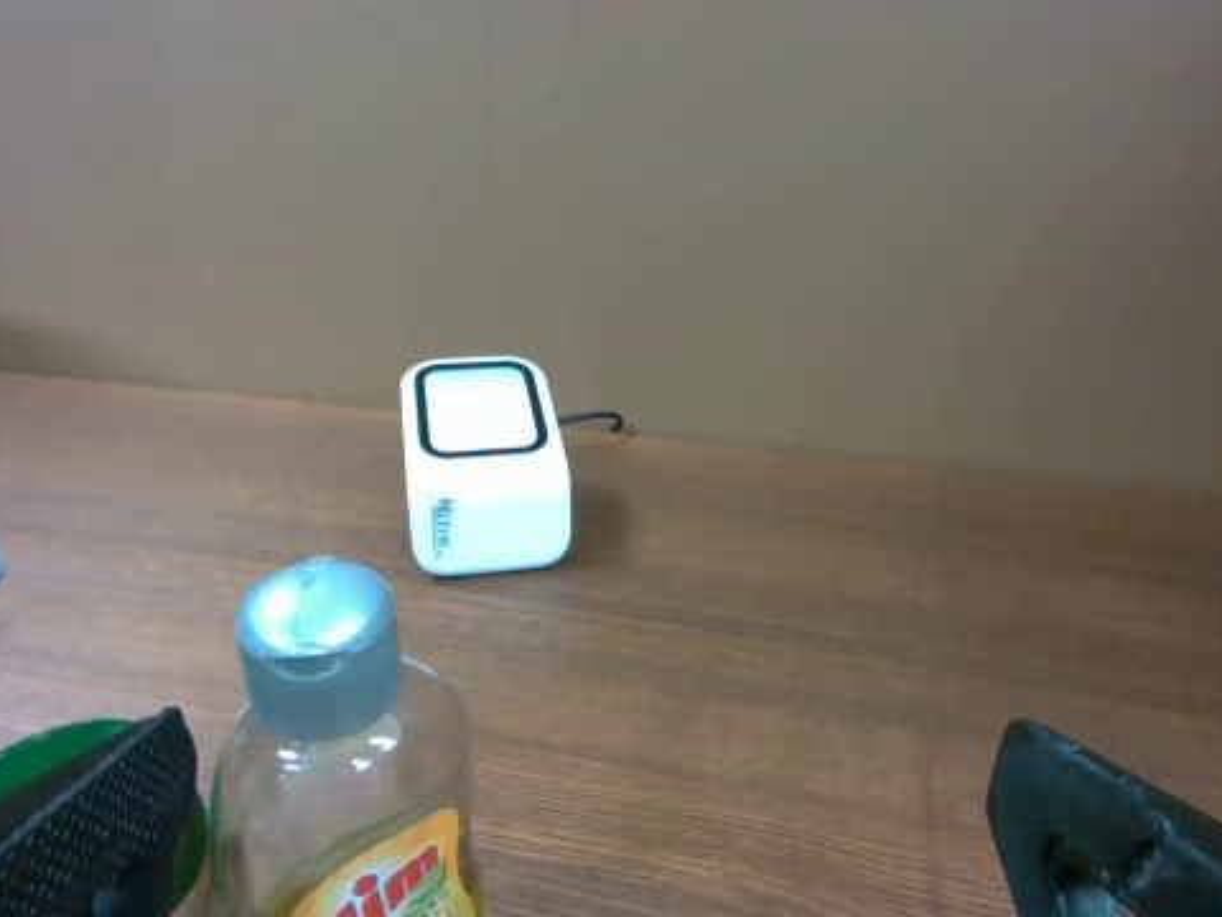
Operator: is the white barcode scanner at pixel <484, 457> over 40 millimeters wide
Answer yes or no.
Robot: yes
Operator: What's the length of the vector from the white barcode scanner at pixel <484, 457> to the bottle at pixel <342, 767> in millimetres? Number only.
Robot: 303
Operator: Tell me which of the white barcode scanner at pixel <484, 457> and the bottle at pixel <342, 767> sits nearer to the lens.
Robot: bottle
